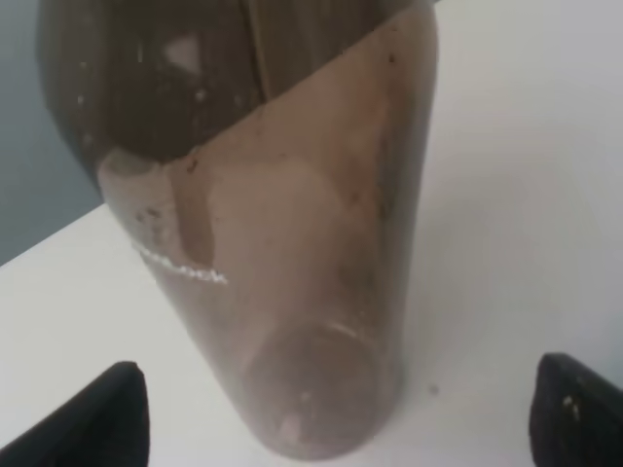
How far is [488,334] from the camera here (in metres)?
0.236

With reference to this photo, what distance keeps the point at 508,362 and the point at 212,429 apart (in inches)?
4.51

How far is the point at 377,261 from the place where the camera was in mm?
258

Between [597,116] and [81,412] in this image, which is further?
[597,116]

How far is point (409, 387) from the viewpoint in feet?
0.737

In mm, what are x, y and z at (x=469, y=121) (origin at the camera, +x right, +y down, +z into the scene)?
(84, -58, 312)

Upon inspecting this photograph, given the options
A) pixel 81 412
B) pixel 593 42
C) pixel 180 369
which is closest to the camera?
pixel 81 412

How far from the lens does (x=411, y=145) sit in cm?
30.0

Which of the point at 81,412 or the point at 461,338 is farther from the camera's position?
the point at 461,338

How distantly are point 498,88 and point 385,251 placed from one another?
0.129 meters

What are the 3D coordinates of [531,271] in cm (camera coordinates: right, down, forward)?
(9.4, 1.7, 25.2)

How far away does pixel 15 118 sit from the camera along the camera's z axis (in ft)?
1.116

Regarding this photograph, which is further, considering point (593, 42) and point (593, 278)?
point (593, 42)

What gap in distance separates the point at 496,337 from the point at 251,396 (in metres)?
0.099

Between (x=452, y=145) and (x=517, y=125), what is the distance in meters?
0.037

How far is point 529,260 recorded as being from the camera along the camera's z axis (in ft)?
0.839

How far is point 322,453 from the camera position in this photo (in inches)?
8.36

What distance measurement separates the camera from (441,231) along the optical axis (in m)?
0.268

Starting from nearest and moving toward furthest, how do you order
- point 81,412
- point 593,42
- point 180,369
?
point 81,412 → point 180,369 → point 593,42

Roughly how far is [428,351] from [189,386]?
94 mm

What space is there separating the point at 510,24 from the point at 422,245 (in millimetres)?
178

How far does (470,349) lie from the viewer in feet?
0.762

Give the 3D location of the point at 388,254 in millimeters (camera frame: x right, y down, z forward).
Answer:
(35, 10, 260)
